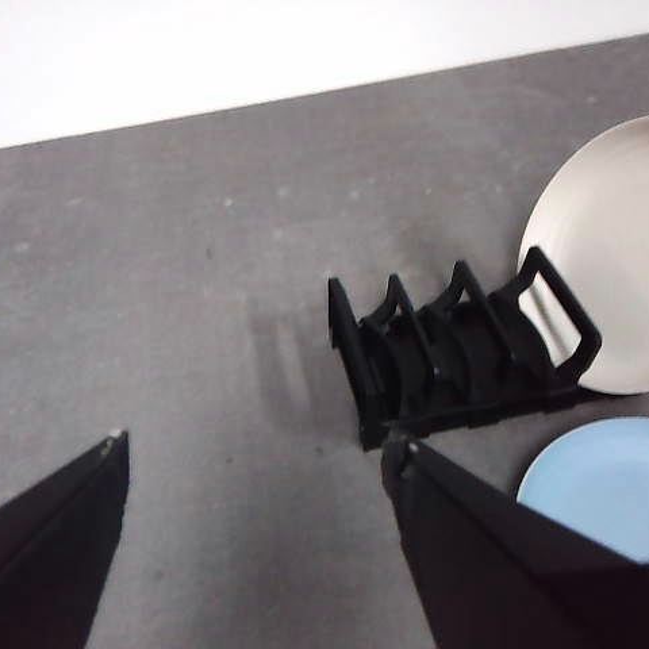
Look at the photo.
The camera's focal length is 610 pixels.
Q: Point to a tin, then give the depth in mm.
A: This image doesn't seem to have a tin in it.
Q: tcp to the rack near (450,352) along the approach axis, how far
Give it in mm. A rough figure will do.
A: The remaining forward travel before the fingers are even with the rack near (450,352) is 359 millimetres.
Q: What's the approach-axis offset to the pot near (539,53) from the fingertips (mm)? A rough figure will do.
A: I can't spot any pot.
